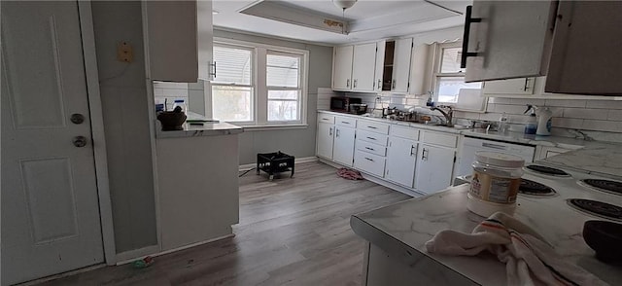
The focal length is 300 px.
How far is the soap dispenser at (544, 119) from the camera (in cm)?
293.4
